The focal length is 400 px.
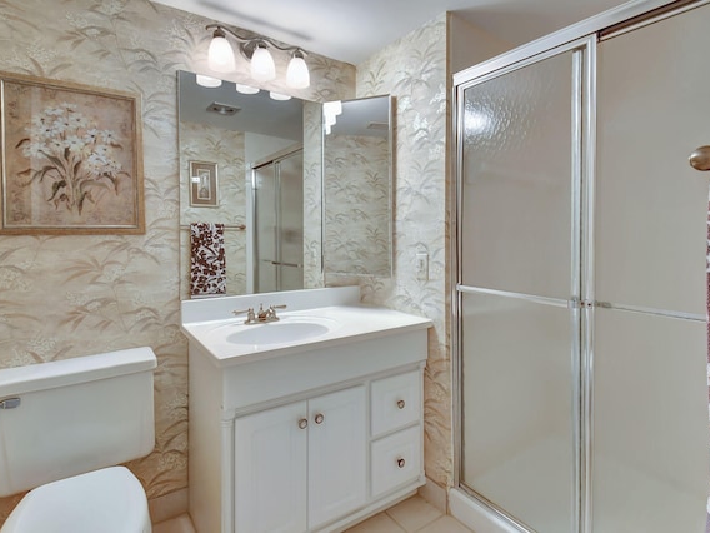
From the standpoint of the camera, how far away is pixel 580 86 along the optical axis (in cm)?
136

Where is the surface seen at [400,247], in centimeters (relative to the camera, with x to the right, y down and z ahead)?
(23, -10, 205)

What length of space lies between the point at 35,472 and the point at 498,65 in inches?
87.7

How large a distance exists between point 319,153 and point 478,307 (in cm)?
114

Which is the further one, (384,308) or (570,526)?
(384,308)

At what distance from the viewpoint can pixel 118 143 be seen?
1586 millimetres

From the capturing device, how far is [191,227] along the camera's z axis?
5.79ft

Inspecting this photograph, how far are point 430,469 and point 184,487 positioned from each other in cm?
114

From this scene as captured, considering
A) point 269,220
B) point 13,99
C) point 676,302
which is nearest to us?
point 676,302

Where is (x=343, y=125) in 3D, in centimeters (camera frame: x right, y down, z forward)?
(-6, -75, 213)

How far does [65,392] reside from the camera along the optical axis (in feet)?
4.41

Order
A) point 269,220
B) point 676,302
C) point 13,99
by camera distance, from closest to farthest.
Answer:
point 676,302 → point 13,99 → point 269,220

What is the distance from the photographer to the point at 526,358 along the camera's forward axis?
1.59m

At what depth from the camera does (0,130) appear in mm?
1369

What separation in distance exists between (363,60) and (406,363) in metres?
1.64

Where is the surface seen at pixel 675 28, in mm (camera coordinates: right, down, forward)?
(889, -661, 1129)

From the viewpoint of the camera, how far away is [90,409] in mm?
1380

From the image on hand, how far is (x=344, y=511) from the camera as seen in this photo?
1.62 metres

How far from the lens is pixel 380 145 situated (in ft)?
6.88

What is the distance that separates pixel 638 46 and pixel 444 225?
883 mm

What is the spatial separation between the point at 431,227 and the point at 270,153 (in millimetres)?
878

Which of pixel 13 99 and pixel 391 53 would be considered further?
pixel 391 53

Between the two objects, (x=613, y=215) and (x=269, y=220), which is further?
(x=269, y=220)
